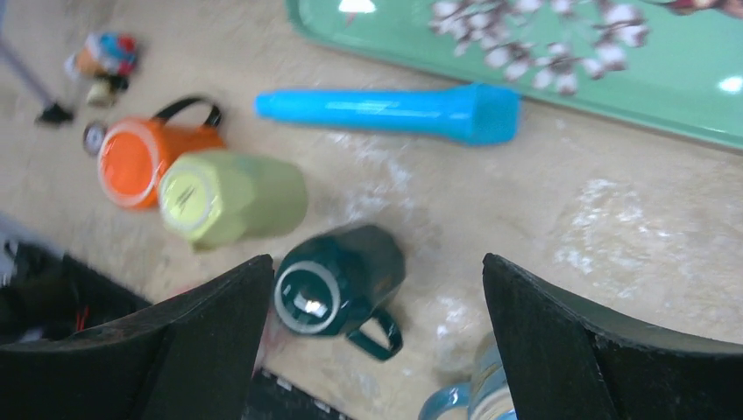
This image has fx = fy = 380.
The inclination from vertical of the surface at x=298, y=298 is 88 degrees.
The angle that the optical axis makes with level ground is 71 degrees.
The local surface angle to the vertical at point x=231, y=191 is 19 degrees.
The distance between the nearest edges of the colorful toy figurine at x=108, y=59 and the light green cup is 8.0 in.
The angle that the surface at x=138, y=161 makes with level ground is 1 degree.
